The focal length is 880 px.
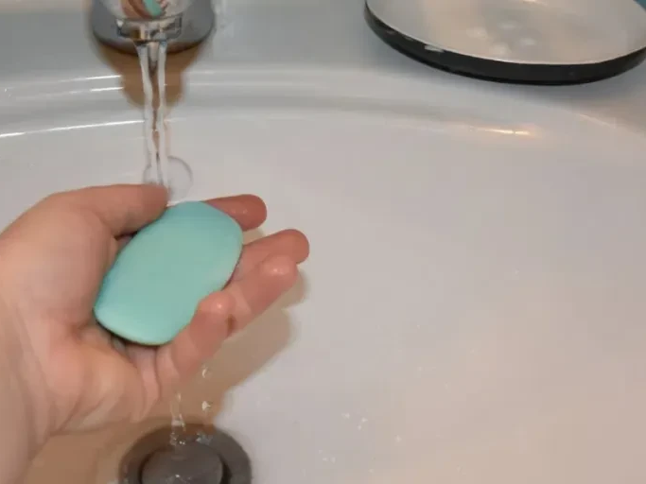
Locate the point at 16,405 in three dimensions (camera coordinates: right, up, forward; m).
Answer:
(-0.14, -0.07, 0.38)

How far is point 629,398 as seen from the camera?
0.46 m

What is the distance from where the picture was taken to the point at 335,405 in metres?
0.53

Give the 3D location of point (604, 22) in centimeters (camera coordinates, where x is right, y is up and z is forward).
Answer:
(17, 13, 55)

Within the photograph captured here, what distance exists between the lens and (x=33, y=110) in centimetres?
49

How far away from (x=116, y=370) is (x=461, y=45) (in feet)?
0.91

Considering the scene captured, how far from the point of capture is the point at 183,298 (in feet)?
1.37

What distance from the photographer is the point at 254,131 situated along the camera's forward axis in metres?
0.50

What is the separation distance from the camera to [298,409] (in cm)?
53

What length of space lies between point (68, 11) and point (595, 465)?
0.41m

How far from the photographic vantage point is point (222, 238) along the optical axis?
1.43ft

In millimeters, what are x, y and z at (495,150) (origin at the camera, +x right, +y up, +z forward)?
(96, 51, 496)

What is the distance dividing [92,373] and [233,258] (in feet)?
0.29

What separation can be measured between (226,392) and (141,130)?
17cm

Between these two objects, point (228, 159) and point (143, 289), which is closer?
point (143, 289)

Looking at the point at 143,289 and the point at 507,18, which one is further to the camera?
the point at 507,18

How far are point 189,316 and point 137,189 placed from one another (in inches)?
2.9

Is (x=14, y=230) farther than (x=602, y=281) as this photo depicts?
No

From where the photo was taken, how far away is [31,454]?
399 mm

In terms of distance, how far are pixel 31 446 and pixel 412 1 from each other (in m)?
0.35

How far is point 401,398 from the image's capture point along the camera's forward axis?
1.70 feet
